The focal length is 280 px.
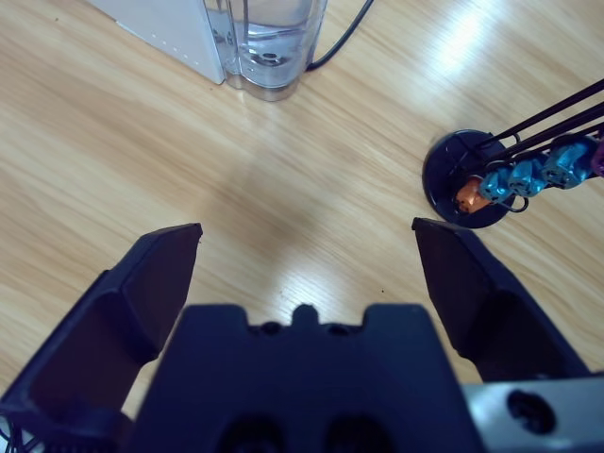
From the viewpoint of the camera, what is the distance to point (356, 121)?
1.007ft

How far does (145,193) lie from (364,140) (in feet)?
0.77

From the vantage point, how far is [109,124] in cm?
27.5

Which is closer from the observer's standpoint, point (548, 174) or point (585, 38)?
point (548, 174)

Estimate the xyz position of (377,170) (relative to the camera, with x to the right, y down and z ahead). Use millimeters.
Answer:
(74, -76, 307)

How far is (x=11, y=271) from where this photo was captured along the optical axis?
258mm

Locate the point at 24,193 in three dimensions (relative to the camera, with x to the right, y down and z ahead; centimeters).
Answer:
(-27.5, -4.4, 26.3)

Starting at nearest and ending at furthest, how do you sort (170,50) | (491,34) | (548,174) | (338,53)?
(548,174), (170,50), (338,53), (491,34)

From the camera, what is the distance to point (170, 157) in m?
0.28

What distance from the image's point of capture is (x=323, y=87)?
0.30 meters

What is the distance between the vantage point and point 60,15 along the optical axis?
0.27 m

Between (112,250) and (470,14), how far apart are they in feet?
1.57

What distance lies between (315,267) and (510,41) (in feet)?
1.19

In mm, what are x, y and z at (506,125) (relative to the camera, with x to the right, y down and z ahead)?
(232, -133, 328)

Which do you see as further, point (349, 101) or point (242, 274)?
point (349, 101)

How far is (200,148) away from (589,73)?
0.49m

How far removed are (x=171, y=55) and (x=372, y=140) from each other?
224mm

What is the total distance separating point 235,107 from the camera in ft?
0.96

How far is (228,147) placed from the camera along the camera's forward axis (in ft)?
0.95

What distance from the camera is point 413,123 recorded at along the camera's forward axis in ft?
1.03

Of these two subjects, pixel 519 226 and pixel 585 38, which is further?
pixel 585 38

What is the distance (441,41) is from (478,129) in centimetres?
11.2

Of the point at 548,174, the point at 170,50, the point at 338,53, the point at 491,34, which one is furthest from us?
the point at 491,34
